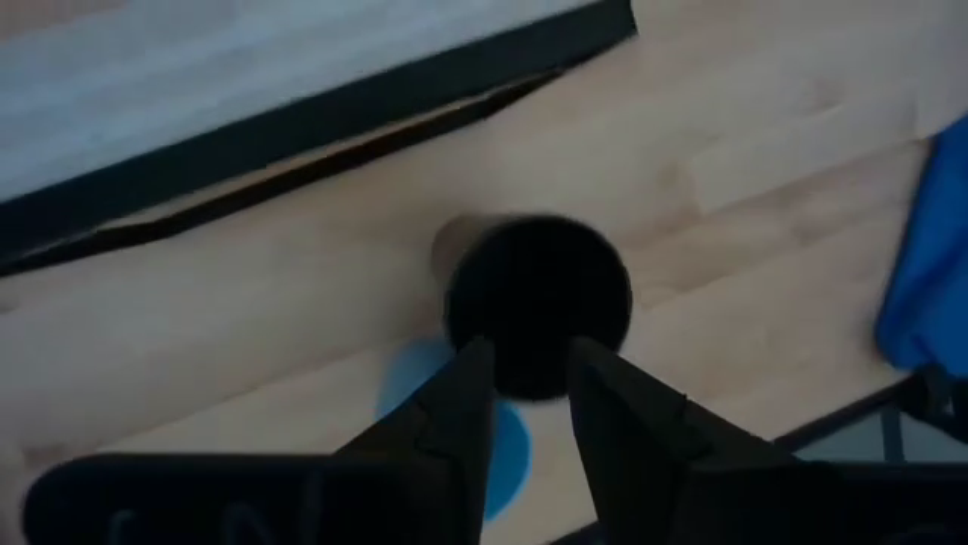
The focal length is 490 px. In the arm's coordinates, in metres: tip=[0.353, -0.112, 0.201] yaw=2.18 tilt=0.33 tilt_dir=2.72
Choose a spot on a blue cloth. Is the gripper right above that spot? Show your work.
Blue cloth: pixel (923, 323)
Going straight down, the gripper lands at: (411, 252)
Gap right in the image ≈ 0.388 m
Gap up in the image ≈ -0.063 m
Image right, in the arm's axes = (cos(yaw), sin(yaw)) = (cos(2.18), sin(2.18)) = (-0.572, 0.820)
Image up, in the arm's axes = (-sin(yaw), cos(yaw)) = (-0.820, -0.572)
Move = gap right × image right + gap up × image up = 0.388 × (-0.572, 0.820) + (-0.063) × (-0.820, -0.572) = (-0.170, 0.354) m
Goal = tip + move = (0.353, -0.112) + (-0.170, 0.354) = (0.183, 0.242) m
Distance to move = √((-0.170)² + 0.354²) = 0.393 m
Lined up (within 0.02 m)? 0.393 ≥ 0.02, so no
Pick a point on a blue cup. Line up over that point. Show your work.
Blue cup: pixel (425, 355)
Going straight down, the gripper lands at: (411, 252)
Gap right in the image ≈ 0.007 m
Gap up in the image ≈ -0.066 m
Image right, in the arm's axes = (cos(yaw), sin(yaw)) = (cos(2.18), sin(2.18)) = (-0.572, 0.820)
Image up, in the arm's axes = (-sin(yaw), cos(yaw)) = (-0.820, -0.572)
Move = gap right × image right + gap up × image up = 0.007 × (-0.572, 0.820) + (-0.066) × (-0.820, -0.572) = (0.050, 0.043) m
Goal = tip + move = (0.353, -0.112) + (0.050, 0.043) = (0.403, -0.069) m
Distance to move = √(0.050² + 0.043²) = 0.066 m
Already lined up (within 0.02 m)? 0.066 ≥ 0.02, so no
